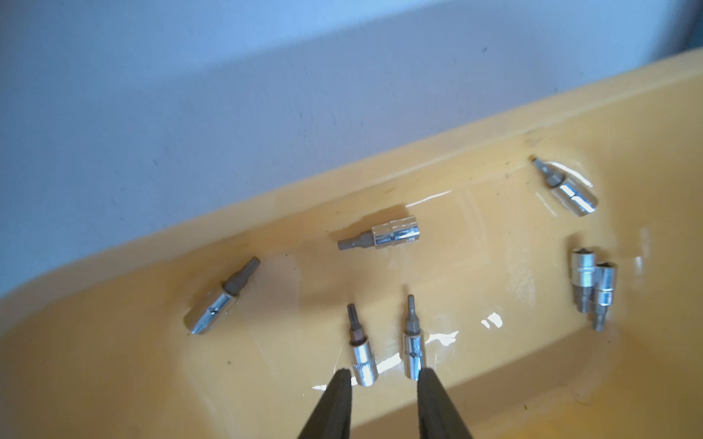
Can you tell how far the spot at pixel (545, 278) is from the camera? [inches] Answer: 5 inches
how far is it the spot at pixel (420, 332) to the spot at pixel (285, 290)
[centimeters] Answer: 7 centimeters
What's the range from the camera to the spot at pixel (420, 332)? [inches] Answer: 5 inches
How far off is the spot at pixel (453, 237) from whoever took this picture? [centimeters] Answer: 13 centimeters
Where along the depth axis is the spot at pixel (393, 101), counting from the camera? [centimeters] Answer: 12 centimeters
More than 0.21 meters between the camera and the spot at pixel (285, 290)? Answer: no
